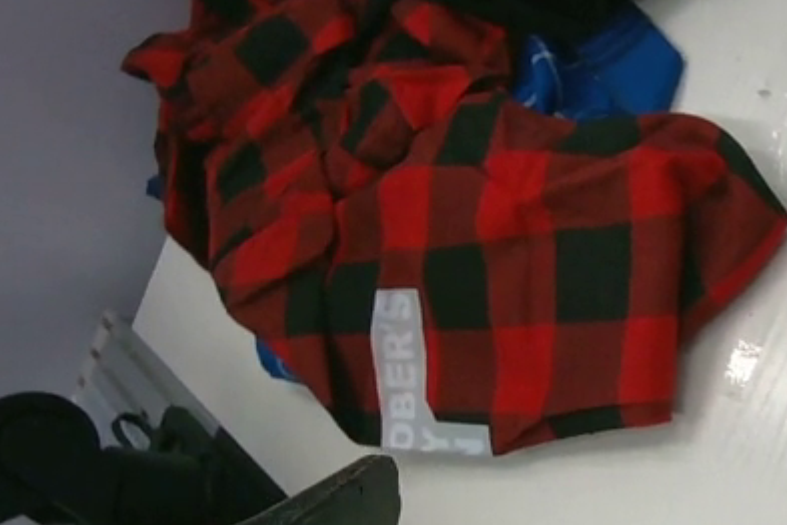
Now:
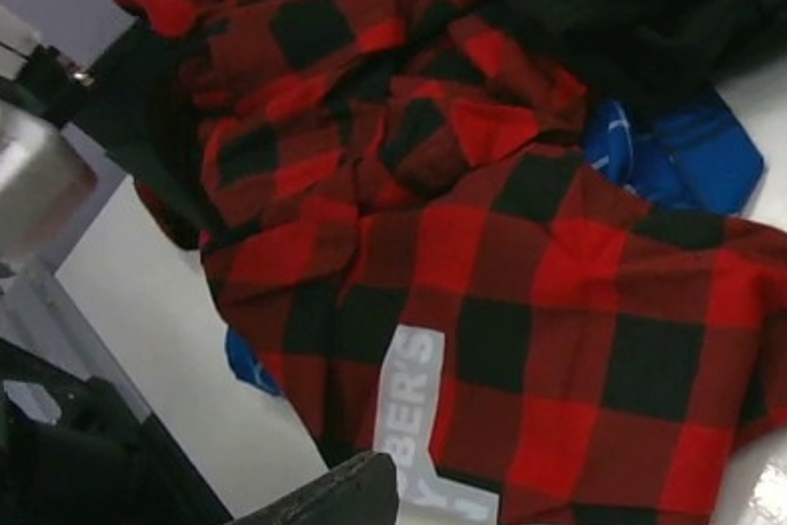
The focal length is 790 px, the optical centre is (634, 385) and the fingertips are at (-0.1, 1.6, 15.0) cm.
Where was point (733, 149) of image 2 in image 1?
[652, 52]
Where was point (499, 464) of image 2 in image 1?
[485, 397]
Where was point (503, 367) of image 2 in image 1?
[470, 307]
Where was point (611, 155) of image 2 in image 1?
[538, 87]
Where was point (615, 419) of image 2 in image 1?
[571, 331]
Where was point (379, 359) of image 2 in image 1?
[367, 326]
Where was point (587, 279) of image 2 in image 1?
[520, 205]
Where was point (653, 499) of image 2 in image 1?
[613, 396]
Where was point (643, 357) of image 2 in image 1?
[583, 266]
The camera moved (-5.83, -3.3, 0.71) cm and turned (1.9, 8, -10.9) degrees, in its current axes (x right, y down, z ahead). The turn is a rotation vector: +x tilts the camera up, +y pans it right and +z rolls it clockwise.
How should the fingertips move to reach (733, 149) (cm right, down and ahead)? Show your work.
Match in image 1: (652, 52)
Lens distortion: small
Without the rotation = (652, 52) rotated by (-1.9, -8, 10.9) degrees = (602, 81)
Parallax in x = 602 − 733 = -131 px
Pixels from centre = 602 − 634 = -32 px
Depth = (focal length × move right − pixels from centre × move ahead) / parallax = (790 × (-5.83) − (-32) × 0.71) / (-131) = (-4605.7 − (-22.72)) / (-131) = -4582.98 / (-131) = 35.0 cm
Right of the camera = (x − centre x) × depth / focal length = (733 − 634) × 35.0 / 790 = 4.4 cm
Down from the camera = (y − centre y) × depth / focal length = (149 − 385) × 35.0 / 790 = -10.5 cm
From the fingertips = (right, down, depth) − fingertips = (4.4, -10.5, 35.0) − (-0.1, 1.6, 15.0) = (4.5, -12.1, 20.0) cm
Between the fingers? no
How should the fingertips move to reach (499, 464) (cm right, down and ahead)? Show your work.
Match in image 1: (485, 397)
Lens distortion: small
Without the rotation = (485, 397) rotated by (-1.9, -8, 10.9) degrees = (365, 384)
Parallax in x = 365 − 499 = -134 px
Pixels from centre = 365 − 634 = -269 px
Depth = (focal length × move right − pixels from centre × move ahead) / parallax = (790 × (-5.83) − (-269) × 0.71) / (-134) = (-4605.7 − (-190.99)) / (-134) = -4414.71 / (-134) = 32.9 cm
Right of the camera = (x − centre x) × depth / focal length = (499 − 634) × 32.9 / 790 = -5.6 cm
Down from the camera = (y − centre y) × depth / focal length = (464 − 385) × 32.9 / 790 = 3.3 cm
From the fingertips = (right, down, depth) − fingertips = (-5.6, 3.3, 32.9) − (-0.1, 1.6, 15.0) = (-5.5, 1.7, 17.9) cm
Between the fingers? no
